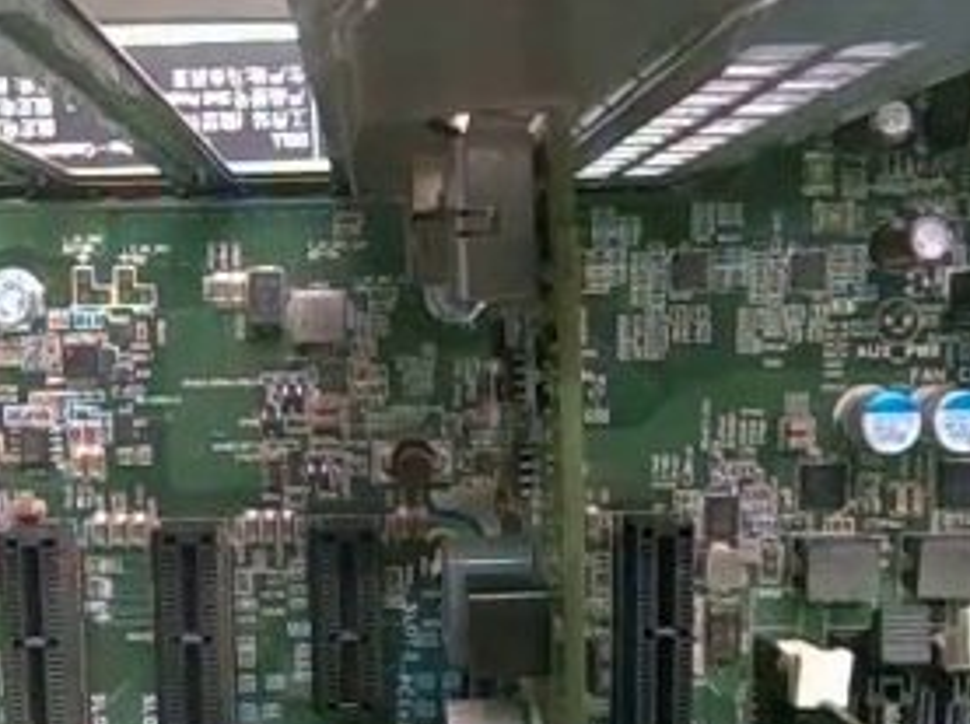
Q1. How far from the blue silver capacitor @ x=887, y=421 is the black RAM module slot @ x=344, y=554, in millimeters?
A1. Approx. 72 mm

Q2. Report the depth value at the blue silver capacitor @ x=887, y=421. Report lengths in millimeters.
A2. Approx. 177 mm

